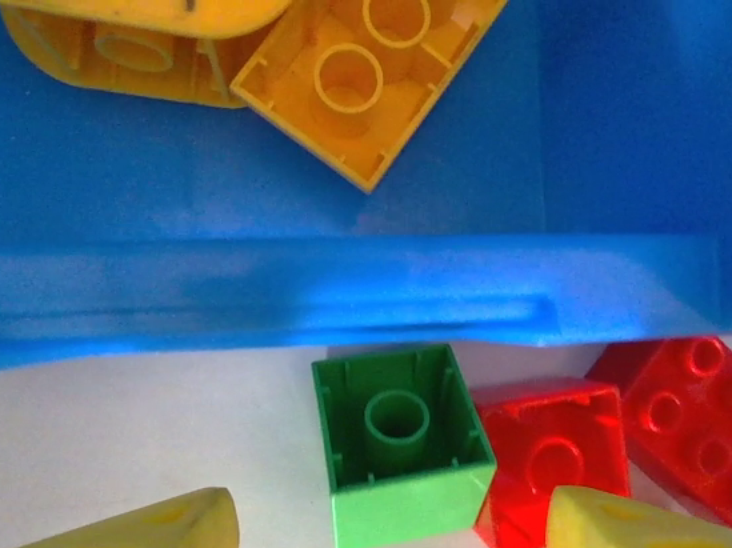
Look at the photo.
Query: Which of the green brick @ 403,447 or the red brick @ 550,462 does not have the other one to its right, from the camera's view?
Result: The red brick.
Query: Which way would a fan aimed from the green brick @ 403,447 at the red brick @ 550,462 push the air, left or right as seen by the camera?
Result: Right.
